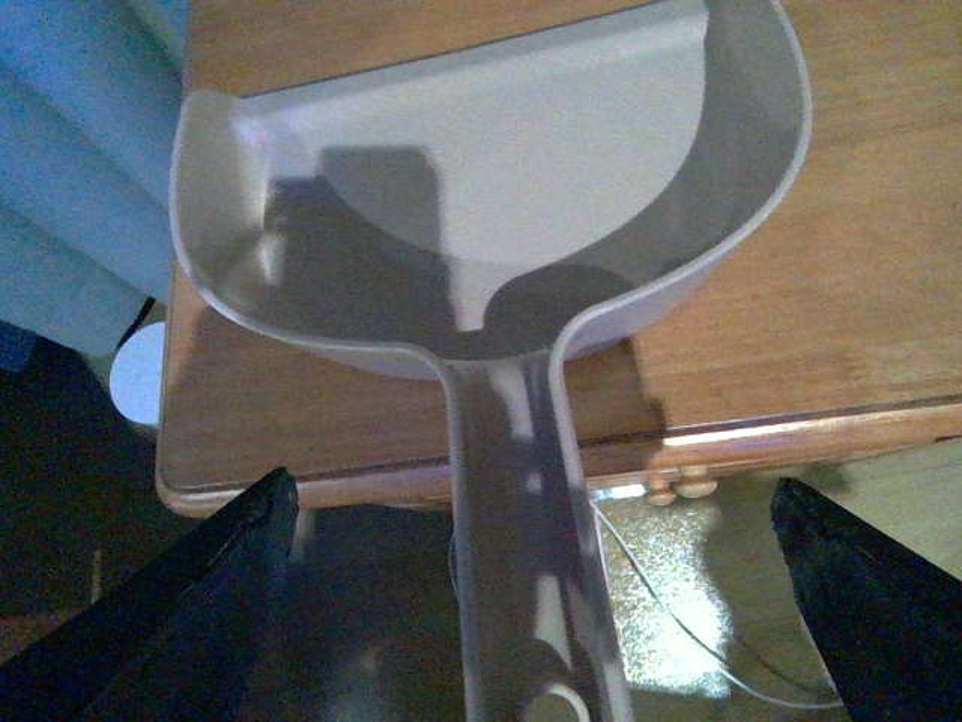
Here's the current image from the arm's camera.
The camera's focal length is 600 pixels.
Seen from the wrist camera, the beige dustpan located at (x=496, y=167) is offset from the fingertips by 0.2 centimetres to the left.
The gripper's remaining advance to be level with the beige dustpan located at (x=496, y=167) is 17.8 centimetres.
From the hand camera's perspective, the beige dustpan located at (x=496, y=167) is offset from the gripper centerline by 1.8 centimetres up.
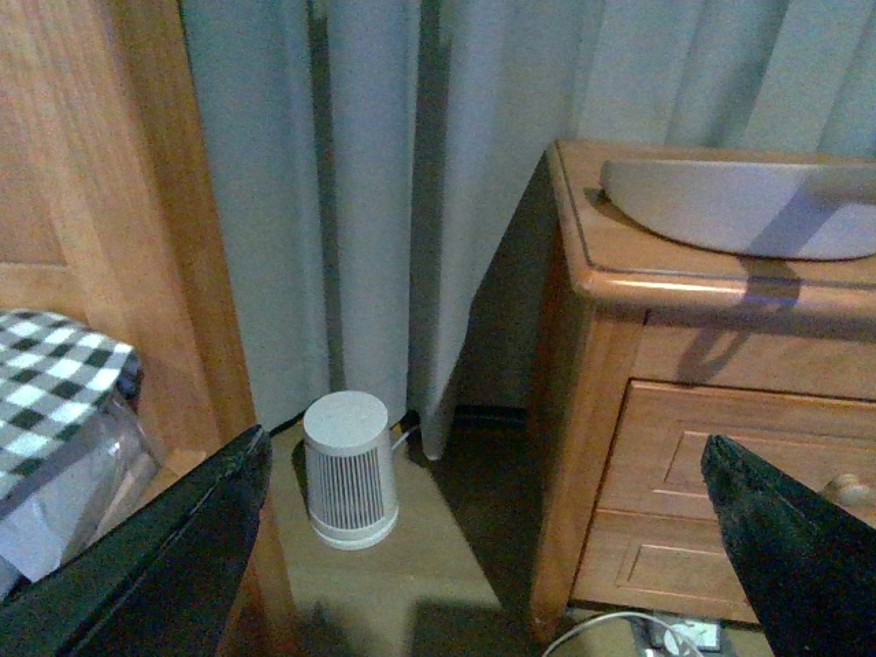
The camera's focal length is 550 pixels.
Seen from the wrist camera, the black-and-white checked pillow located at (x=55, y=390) is offset from the fingertips by 20.0 centimetres to the left.
The gripper's remaining advance to be level with the black-and-white checked pillow is 14.4 centimetres.
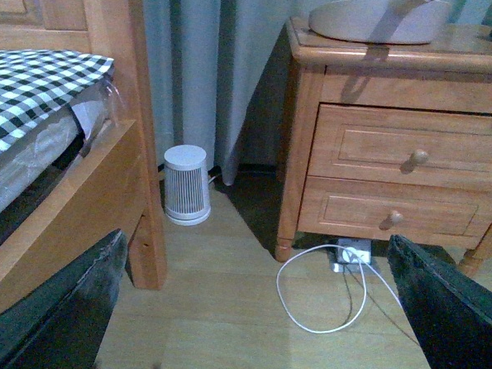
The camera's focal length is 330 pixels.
Seen from the wrist camera, the black-and-white checked cover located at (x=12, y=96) is offset from the fingertips by 20.0 centimetres to the left.
The gripper's remaining advance to be level with the black-and-white checked cover is 21.1 centimetres.
